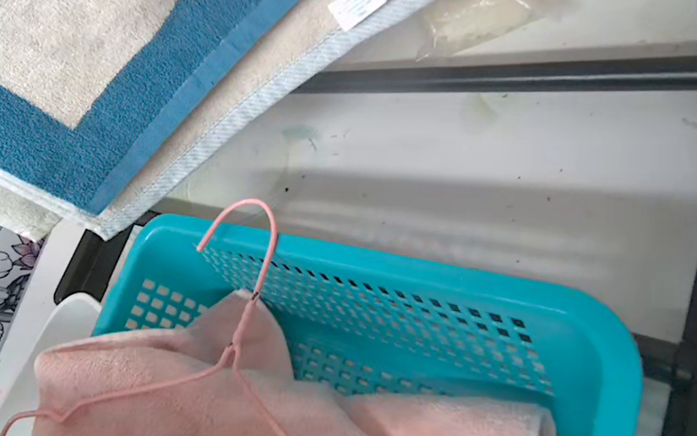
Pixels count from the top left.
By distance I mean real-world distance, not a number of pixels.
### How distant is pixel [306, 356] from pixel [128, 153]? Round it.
0.19 metres.

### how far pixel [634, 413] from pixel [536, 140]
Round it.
0.22 metres.

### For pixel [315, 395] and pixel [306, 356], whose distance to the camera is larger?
Pixel [306, 356].

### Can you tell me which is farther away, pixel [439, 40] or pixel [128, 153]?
Pixel [439, 40].

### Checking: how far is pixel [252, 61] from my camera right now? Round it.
0.38 metres.

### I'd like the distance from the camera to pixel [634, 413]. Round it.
0.24 metres.

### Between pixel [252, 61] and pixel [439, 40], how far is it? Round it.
0.17 metres.

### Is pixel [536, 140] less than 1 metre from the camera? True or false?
True.

